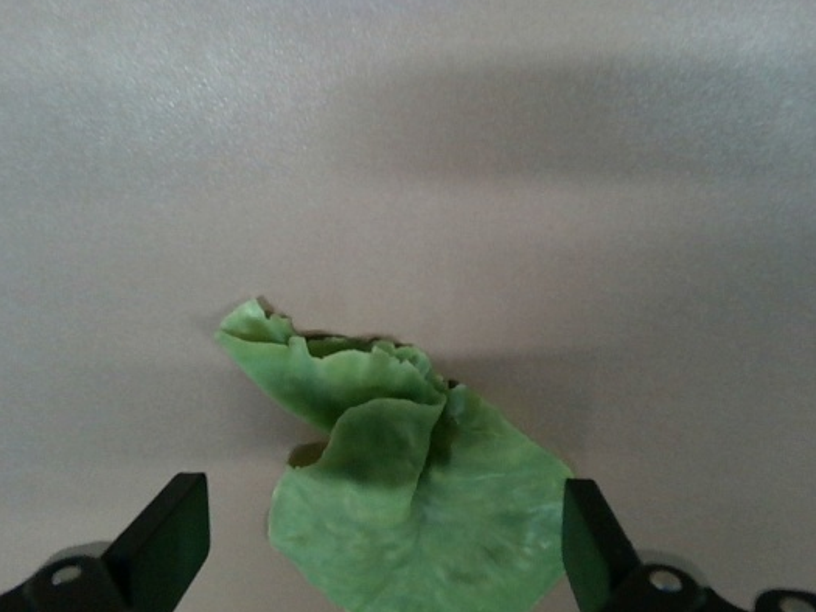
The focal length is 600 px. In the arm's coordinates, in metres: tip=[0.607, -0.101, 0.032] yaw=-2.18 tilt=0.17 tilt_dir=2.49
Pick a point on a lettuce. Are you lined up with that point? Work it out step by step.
Lettuce: at (421, 521)
Going straight down, the gripper lands at: (390, 470)
Offset right in the image ≈ 0.009 m
Offset up in the image ≈ -0.027 m
Image right, in the arm's axes = (cos(yaw), sin(yaw)) = (cos(-2.18), sin(-2.18)) = (-0.572, -0.820)
Image up, in the arm's axes = (-sin(yaw), cos(yaw)) = (0.820, -0.572)
Move = offset right * image right + offset up * image up = 0.009 * (-0.572, -0.820) + (-0.027) * (0.820, -0.572) = (-0.027, 0.008) m
Target = tip + move = (0.607, -0.101) + (-0.027, 0.008) = (0.580, -0.093) m
Distance to move = sqrt((-0.027)^2 + 0.008^2) = 0.028 m
Lined up (within 0.02 m)? 0.028 >= 0.02, so no
